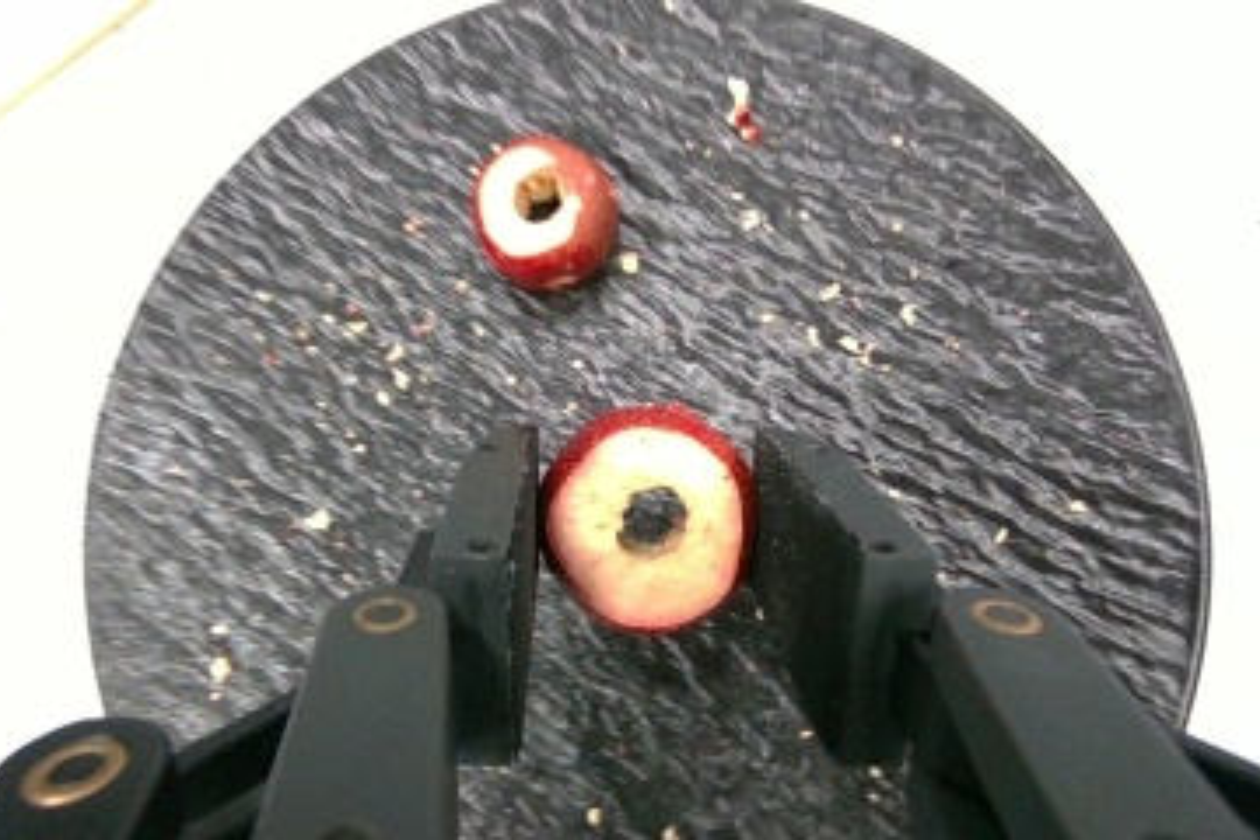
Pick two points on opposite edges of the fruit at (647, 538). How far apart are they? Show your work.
Actual size ~ 2.9 cm
Endpoints: (647, 407), (647, 631)
Size in pixels = 631 - 407 = 224 px
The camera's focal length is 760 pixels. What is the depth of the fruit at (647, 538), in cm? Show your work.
Depth = focal length * actual size / size in pixels = 760 * 2.9 / 224 = 9.8 cm
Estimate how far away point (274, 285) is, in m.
0.169
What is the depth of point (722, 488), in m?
0.098
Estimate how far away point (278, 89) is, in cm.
19.8
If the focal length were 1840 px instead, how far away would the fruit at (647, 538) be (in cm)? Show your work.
Depth = focal length * actual size / size in pixels = 1840 * 2.9 / 224 = 23.8 cm
